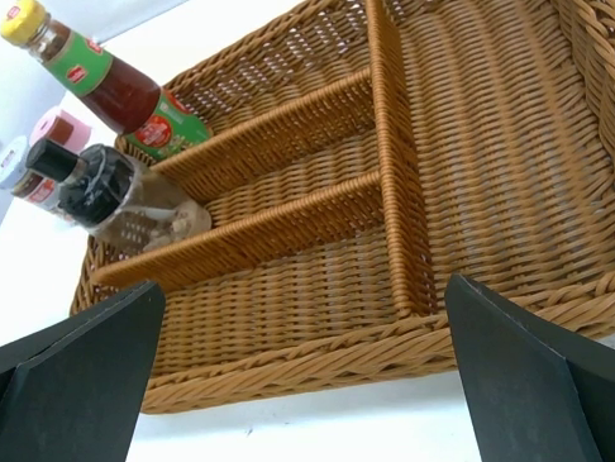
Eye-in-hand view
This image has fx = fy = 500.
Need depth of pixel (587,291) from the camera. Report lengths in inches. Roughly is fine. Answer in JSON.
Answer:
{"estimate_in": 7}
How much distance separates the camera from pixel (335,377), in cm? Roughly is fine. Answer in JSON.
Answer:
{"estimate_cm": 28}
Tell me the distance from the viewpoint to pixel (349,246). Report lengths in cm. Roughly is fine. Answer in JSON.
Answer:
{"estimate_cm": 33}
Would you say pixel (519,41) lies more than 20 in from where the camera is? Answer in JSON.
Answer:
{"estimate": false}
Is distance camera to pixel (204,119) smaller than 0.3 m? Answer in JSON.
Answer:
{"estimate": false}
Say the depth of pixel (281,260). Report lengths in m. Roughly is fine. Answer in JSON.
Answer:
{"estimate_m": 0.36}
